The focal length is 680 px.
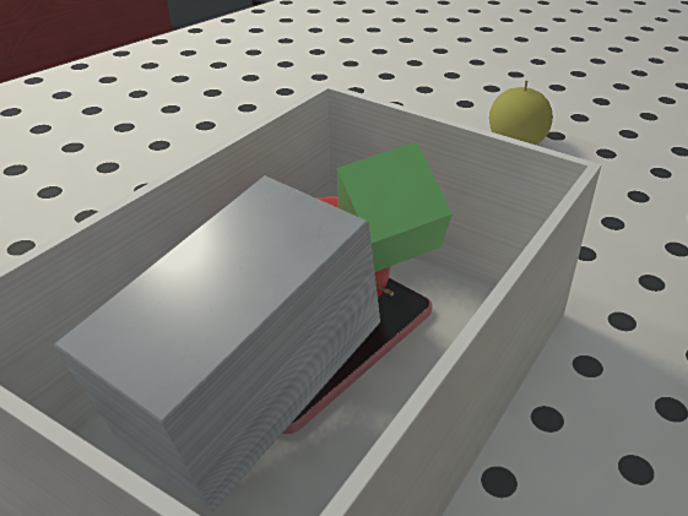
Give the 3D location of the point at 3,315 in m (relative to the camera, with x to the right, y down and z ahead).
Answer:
(-0.154, 0.026, 0.325)

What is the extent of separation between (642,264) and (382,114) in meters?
0.233

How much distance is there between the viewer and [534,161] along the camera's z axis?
41.2 centimetres

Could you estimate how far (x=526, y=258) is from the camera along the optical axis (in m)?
0.323

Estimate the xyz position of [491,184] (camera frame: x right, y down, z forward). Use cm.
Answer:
(9.6, -4.8, 43.9)

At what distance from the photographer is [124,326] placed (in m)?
0.288

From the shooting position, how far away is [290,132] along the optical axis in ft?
1.505

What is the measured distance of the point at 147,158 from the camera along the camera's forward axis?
64.1cm

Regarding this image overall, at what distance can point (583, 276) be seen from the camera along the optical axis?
50.0cm

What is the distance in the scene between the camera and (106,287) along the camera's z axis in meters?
0.371

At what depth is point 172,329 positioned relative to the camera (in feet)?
0.931

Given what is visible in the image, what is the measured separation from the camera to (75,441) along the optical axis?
0.802 feet

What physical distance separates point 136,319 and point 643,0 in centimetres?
102.4

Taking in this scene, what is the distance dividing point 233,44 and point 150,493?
731mm

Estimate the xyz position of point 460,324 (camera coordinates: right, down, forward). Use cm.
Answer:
(7.9, 4.5, 45.7)

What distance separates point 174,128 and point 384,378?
387 mm

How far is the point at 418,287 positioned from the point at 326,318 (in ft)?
0.586
